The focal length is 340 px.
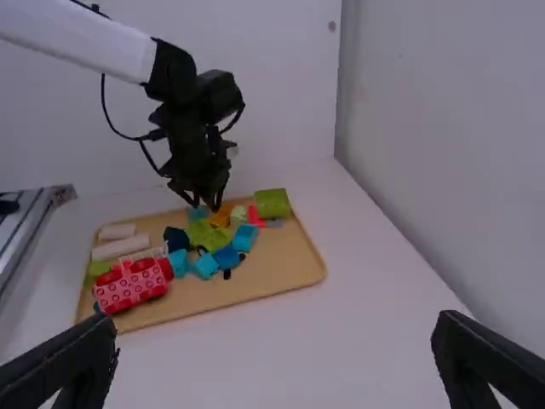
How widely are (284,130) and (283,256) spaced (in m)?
0.351

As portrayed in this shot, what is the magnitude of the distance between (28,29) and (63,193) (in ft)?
1.713

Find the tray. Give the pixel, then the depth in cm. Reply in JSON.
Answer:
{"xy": [289, 265], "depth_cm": 55.3}

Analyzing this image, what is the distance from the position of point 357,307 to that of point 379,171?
324 mm

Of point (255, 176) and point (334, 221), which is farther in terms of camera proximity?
point (255, 176)

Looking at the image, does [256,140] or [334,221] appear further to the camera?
[256,140]

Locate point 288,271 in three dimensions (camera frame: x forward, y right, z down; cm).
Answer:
(54.2, 2.4, 10.2)

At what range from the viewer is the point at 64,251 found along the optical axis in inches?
23.97

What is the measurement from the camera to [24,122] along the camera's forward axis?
0.653m

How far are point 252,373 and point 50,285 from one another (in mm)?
371

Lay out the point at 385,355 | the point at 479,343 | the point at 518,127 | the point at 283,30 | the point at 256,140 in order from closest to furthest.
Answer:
the point at 479,343, the point at 518,127, the point at 385,355, the point at 283,30, the point at 256,140

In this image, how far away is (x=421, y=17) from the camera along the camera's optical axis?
499 mm

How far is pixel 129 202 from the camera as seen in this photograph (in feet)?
2.424

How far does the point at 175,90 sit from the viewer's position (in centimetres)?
41.9

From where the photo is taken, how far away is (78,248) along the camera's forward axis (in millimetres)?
616

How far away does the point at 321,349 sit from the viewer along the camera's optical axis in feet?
1.411

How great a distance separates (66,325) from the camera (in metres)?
0.475

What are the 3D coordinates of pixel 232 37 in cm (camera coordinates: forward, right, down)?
(66.1, -8.3, -33.9)
